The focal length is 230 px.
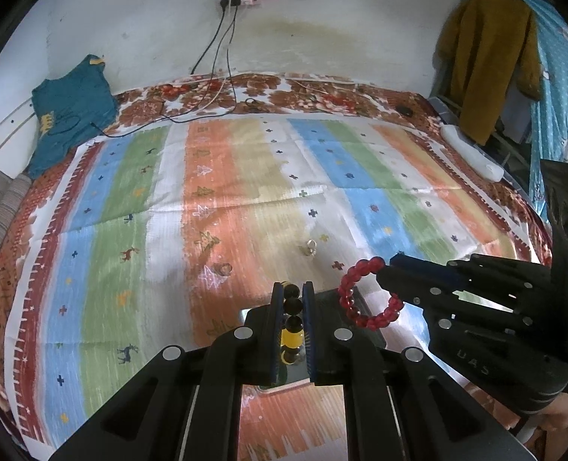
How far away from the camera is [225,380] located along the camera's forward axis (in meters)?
0.054

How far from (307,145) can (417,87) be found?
1050 millimetres

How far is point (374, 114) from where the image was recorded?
86.3cm

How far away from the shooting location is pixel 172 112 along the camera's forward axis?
66.3 cm

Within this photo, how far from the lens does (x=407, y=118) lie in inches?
35.80

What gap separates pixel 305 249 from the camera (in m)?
0.369

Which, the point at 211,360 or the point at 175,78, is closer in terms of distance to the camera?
the point at 211,360

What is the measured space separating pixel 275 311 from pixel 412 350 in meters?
0.058

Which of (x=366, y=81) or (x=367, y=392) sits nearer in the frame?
(x=367, y=392)

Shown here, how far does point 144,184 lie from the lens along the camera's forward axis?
42.2cm

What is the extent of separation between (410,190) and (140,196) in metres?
0.636

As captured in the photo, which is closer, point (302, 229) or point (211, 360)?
point (211, 360)

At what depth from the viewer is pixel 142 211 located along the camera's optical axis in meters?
0.371

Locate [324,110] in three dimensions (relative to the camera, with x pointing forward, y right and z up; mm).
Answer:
(811, 156, 474)

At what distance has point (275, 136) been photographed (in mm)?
603

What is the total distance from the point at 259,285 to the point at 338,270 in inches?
4.79

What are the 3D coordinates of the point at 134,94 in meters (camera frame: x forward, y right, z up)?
(0.700, -0.644, 0.581)

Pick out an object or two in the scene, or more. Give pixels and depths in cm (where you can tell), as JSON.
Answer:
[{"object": "striped cloth", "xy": [251, 182], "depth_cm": 46.2}, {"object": "clear ring", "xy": [311, 246]}, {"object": "brown ring", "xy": [224, 269]}, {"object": "white power strip", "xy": [472, 152], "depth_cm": 74.5}, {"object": "teal shirt", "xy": [71, 107]}]
